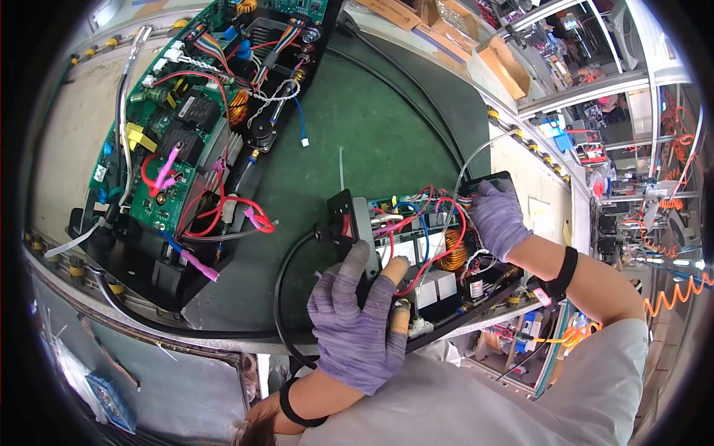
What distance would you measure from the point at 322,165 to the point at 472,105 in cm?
41.8

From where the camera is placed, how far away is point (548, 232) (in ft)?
2.690

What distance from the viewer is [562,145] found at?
0.807m

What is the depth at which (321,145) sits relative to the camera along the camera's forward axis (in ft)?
1.059

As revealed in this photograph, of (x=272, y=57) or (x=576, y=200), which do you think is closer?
(x=272, y=57)

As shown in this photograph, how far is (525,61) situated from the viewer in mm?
782

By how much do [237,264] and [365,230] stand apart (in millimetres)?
196

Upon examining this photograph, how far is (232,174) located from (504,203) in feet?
1.238

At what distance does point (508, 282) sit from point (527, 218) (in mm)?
523

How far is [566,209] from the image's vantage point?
1015mm

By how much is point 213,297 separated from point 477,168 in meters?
0.556

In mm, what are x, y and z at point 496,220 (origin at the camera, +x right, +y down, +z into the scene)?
(184, -3, 297)

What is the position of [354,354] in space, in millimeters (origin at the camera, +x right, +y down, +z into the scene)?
(-15, 124, 191)

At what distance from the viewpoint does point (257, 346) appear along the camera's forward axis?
284 mm

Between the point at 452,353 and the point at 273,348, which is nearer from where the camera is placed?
the point at 273,348

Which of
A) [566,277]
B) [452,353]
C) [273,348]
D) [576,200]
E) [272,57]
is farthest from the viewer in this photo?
[576,200]

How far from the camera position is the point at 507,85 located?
558 mm

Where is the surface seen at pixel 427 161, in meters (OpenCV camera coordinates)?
(0.107, -0.113, 0.405)

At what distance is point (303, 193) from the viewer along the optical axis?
0.314m

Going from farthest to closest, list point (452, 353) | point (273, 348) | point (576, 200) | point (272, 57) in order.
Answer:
point (576, 200)
point (452, 353)
point (273, 348)
point (272, 57)

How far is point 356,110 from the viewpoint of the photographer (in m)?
0.351

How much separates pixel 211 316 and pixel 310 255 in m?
0.181
